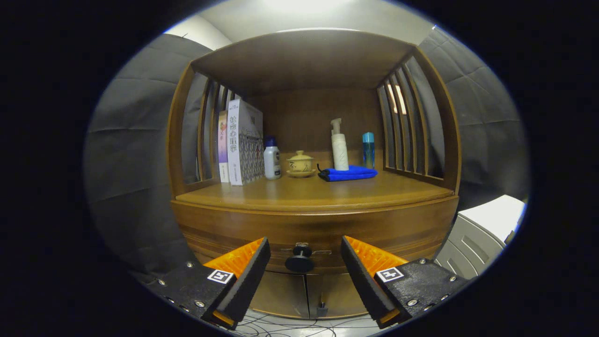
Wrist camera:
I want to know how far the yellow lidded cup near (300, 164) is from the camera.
approx. 40.7 centimetres
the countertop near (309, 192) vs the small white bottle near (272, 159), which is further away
the small white bottle
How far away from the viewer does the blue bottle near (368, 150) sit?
approx. 41.6 centimetres
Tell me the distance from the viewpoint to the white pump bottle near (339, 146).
approx. 43.0 centimetres
